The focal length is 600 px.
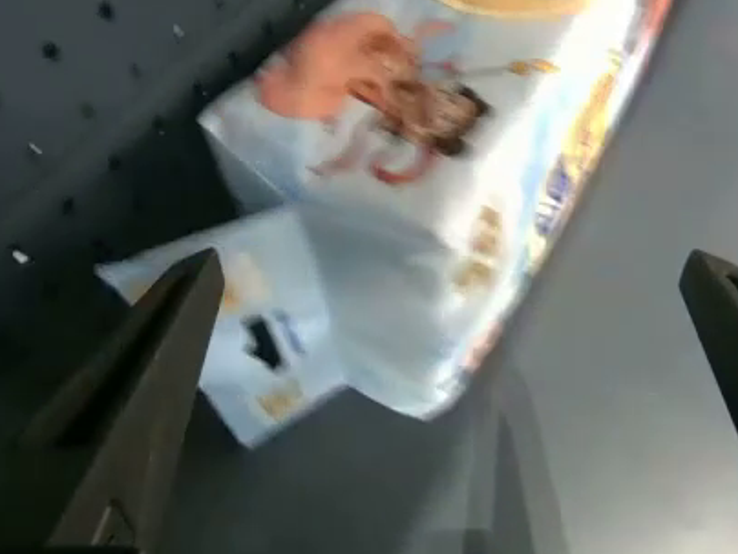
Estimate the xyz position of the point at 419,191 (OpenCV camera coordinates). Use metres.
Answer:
(0.012, -0.020, 0.140)

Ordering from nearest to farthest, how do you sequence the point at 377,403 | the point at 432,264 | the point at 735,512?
1. the point at 432,264
2. the point at 735,512
3. the point at 377,403

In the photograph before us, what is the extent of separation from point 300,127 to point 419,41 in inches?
1.80

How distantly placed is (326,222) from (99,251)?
13.8 centimetres

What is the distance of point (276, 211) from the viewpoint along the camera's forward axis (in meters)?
0.154

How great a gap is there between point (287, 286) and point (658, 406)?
13.8 centimetres

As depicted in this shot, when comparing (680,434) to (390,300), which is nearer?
(390,300)

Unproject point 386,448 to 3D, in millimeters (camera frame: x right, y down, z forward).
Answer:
(7, 62, 215)

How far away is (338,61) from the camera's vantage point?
0.552ft

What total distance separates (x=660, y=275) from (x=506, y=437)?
95mm

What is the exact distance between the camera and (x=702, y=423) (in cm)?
19.8

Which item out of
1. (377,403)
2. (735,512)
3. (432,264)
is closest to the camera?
(432,264)

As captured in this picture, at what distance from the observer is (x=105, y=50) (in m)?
0.221

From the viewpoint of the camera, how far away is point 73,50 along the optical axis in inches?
8.38

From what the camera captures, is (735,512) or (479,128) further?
(735,512)

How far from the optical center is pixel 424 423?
0.218 metres

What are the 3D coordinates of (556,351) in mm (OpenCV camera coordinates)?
(73, 29, 226)

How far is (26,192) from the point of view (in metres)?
0.217

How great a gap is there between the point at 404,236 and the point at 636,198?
17.0cm

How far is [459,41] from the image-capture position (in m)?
0.171

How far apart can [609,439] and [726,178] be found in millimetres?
141

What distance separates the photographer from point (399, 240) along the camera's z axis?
13.9 centimetres

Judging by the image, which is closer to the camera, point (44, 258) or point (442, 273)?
point (442, 273)
